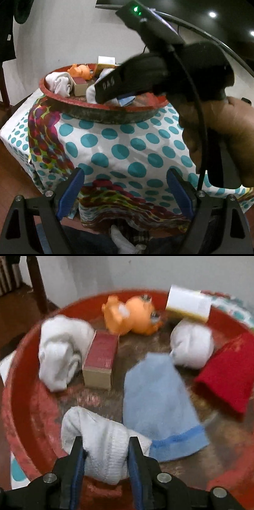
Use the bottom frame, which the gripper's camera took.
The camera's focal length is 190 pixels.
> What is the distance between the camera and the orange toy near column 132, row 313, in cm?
21.9 centimetres
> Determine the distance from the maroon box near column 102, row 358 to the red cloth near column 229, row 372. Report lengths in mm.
129 millimetres
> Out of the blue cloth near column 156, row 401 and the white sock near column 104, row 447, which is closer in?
the white sock
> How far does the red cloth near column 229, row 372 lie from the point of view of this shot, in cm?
15.9 centimetres
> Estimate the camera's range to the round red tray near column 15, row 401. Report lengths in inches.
6.0 inches
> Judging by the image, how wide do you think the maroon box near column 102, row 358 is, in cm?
2.7 centimetres
